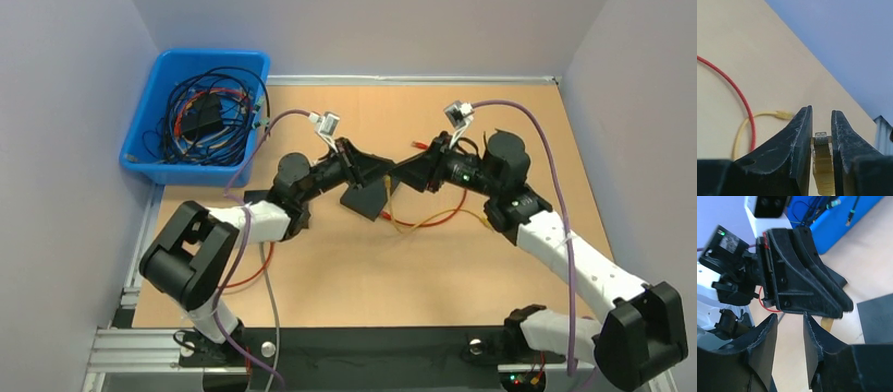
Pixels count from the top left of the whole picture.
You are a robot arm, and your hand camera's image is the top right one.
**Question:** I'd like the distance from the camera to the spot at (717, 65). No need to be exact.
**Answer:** Maybe 0.44 m.

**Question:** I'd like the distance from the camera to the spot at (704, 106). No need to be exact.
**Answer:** Maybe 0.38 m.

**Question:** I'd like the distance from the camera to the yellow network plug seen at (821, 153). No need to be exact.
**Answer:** Maybe 0.14 m.

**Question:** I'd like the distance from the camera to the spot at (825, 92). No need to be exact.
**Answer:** Maybe 0.65 m.

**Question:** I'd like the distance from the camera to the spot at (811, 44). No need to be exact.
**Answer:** Maybe 0.72 m.

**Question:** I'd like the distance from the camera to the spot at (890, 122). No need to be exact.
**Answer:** Maybe 0.77 m.

